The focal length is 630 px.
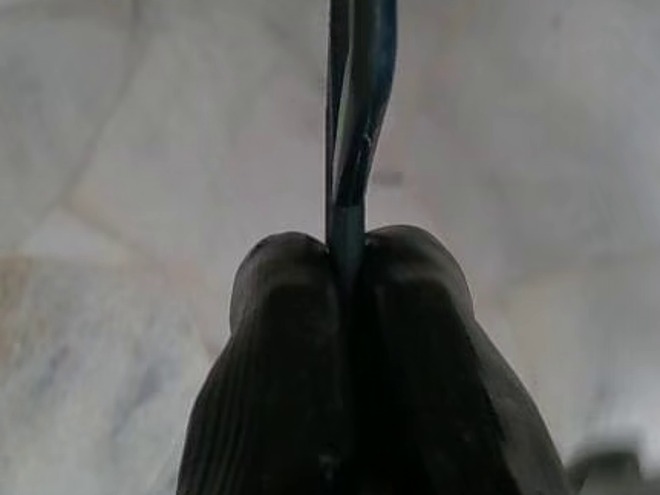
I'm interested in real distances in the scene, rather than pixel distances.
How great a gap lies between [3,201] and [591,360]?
68.7 centimetres

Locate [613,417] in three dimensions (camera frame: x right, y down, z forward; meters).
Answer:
(0.256, 0.153, 0.577)

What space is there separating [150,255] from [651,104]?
53.6cm

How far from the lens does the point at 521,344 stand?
596mm

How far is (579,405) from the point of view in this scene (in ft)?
1.912

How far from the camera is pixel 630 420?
575 mm

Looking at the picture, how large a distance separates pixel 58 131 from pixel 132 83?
0.112 meters

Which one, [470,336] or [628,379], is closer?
[470,336]

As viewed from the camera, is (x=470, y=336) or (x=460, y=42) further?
(x=460, y=42)

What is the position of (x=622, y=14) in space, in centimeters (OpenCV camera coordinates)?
(28.1, -22.4, 59.7)

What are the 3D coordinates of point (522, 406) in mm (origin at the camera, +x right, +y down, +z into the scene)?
(19, 16, 64)

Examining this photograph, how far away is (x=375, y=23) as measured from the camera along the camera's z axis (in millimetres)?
70

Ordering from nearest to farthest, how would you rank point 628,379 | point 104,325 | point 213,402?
point 213,402 → point 628,379 → point 104,325

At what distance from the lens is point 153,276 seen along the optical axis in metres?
0.690

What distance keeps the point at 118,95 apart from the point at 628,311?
1.970ft

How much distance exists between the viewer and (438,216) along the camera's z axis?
0.614 metres

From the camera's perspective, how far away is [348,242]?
0.272 feet

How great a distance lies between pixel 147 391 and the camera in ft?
2.253

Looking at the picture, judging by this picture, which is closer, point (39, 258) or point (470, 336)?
point (470, 336)

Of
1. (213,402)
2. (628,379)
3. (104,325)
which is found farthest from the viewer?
(104,325)

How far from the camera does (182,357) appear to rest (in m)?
0.677

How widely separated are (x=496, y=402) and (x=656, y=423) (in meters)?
0.595
